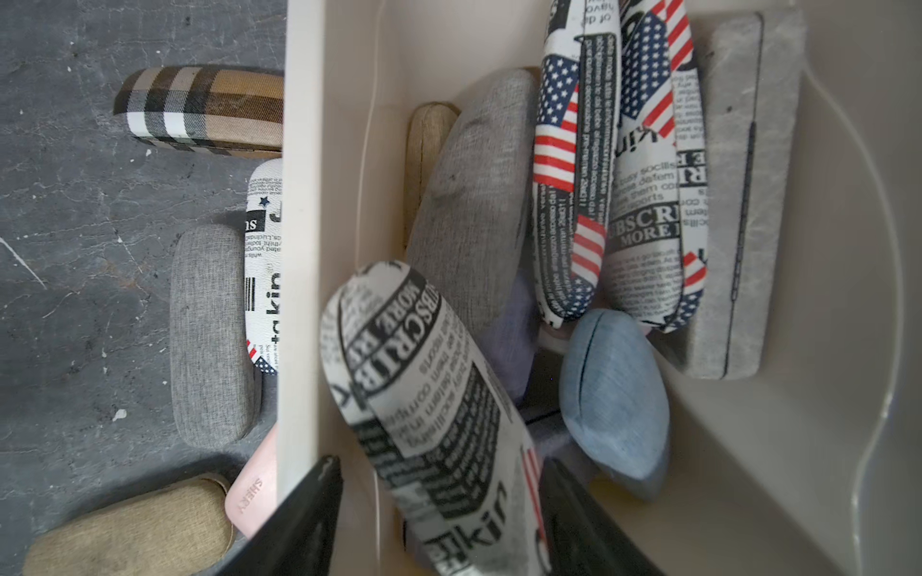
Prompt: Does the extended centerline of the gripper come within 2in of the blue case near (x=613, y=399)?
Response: Nope

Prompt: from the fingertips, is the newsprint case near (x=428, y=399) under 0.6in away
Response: Nope

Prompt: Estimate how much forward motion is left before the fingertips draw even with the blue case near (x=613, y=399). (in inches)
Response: Around 1.9in

